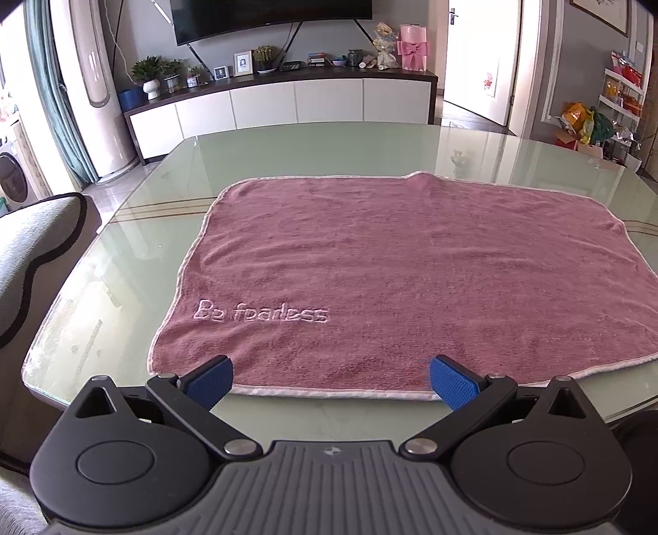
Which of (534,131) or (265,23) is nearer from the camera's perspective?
(265,23)

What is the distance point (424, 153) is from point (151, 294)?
1.617 feet

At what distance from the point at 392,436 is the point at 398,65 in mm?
1888

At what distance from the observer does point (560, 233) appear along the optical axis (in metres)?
0.356

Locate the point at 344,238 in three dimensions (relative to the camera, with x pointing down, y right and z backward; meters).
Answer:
(-0.050, 0.016, -0.343)

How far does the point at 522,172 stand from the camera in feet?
1.569

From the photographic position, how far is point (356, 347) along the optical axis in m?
0.250

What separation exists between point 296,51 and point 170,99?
0.815 meters

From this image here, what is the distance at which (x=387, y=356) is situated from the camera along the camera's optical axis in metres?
0.244

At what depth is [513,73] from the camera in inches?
63.61

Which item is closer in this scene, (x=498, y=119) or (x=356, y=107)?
(x=356, y=107)

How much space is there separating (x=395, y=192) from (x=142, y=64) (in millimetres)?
2098

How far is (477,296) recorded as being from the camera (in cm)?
28.1

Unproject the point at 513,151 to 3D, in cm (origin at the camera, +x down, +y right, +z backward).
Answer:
(-28.6, 39.5, -54.3)

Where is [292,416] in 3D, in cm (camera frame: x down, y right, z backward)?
(9.9, -2.8, -21.8)

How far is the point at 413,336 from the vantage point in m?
0.255

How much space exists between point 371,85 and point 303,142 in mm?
1155

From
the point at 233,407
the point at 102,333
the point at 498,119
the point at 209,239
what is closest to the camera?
the point at 233,407

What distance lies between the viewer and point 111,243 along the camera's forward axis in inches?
15.49

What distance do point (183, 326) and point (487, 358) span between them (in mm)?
275

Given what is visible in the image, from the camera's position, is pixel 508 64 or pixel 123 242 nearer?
pixel 123 242

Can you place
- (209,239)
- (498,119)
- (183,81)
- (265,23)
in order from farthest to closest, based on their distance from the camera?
1. (498,119)
2. (183,81)
3. (265,23)
4. (209,239)

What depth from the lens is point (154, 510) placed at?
1.52 inches
